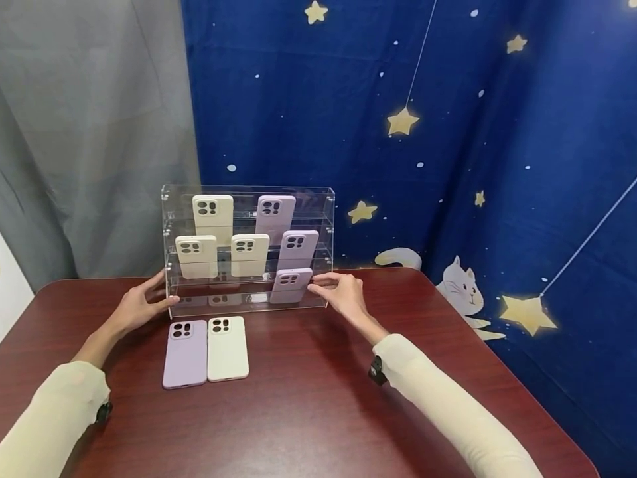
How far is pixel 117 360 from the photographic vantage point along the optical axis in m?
0.553

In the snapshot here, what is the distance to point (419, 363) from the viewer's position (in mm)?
481

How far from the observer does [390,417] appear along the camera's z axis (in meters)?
0.553

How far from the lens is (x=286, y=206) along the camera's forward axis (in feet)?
2.070

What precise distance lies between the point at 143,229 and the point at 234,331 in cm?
33.2

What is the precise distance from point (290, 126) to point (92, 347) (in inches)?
21.65

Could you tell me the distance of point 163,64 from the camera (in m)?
0.516

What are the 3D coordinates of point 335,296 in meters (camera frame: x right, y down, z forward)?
(0.031, 0.121, 0.601)

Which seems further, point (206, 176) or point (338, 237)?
point (338, 237)

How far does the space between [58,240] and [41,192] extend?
126 mm

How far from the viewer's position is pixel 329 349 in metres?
0.657

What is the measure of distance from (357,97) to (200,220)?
16.15 inches

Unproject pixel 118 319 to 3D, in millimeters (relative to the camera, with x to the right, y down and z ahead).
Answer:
(-345, 155, 515)

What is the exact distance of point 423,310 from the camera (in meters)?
0.828

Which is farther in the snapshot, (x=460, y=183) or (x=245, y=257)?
(x=460, y=183)

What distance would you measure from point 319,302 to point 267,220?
0.892ft

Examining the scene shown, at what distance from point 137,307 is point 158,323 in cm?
10.1

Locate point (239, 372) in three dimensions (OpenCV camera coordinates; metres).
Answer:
(-0.148, 0.275, 0.574)

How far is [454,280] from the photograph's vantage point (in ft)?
2.697

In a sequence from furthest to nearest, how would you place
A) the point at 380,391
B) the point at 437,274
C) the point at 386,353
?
the point at 437,274, the point at 380,391, the point at 386,353

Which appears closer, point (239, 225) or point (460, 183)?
point (239, 225)

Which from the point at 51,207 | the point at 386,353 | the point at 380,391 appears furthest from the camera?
the point at 51,207

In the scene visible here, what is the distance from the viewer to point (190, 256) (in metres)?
0.604
